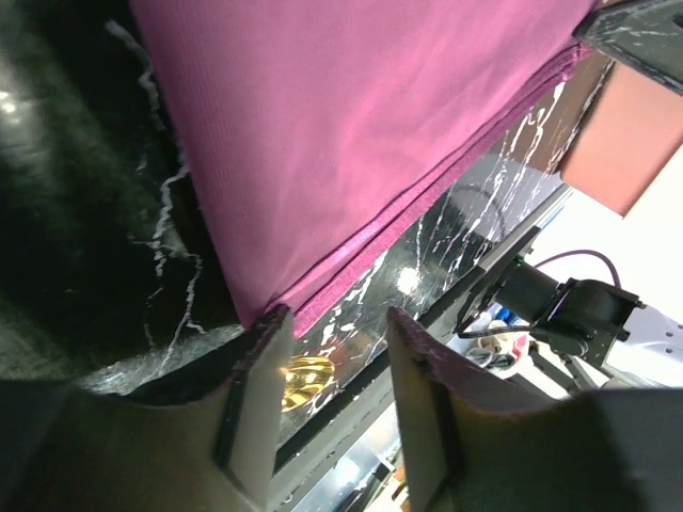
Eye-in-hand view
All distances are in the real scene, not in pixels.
> How distant is the spot at (x=441, y=30) from the spot at (x=202, y=182)?
3.4 inches
> which one closer to camera, the spot at (x=57, y=189) or the spot at (x=552, y=84)?
the spot at (x=57, y=189)
> Distance of the spot at (x=552, y=84) relative to the spot at (x=153, y=232)?
9.4 inches
> In this picture, how far from the camera is the spot at (x=202, y=182)?
3.5 inches
